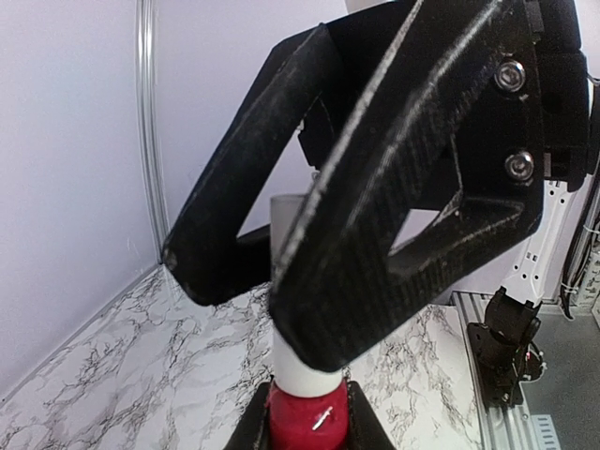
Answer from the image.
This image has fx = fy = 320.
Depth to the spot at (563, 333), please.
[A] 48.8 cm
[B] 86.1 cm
A
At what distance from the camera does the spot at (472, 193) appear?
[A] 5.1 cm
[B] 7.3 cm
B
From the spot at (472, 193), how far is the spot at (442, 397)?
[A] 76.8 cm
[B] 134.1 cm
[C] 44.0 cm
C
